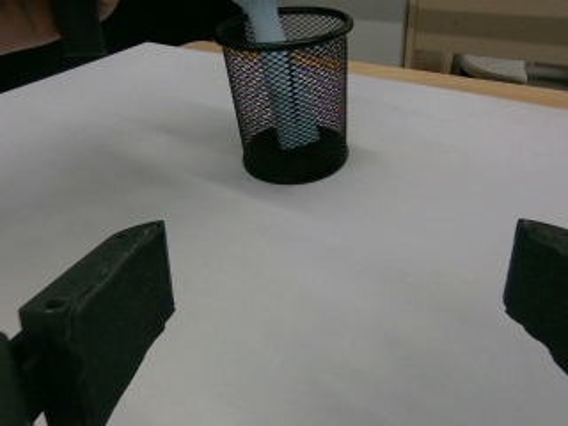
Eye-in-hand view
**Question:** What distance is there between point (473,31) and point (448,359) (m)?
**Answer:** 1.403m.

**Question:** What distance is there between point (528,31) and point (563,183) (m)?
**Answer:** 1.218m.

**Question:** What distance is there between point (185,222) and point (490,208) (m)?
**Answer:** 0.196m.

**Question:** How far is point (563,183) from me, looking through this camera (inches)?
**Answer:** 9.7in.

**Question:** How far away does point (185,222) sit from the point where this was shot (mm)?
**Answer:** 257mm.

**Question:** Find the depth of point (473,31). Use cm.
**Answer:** 125.7cm.

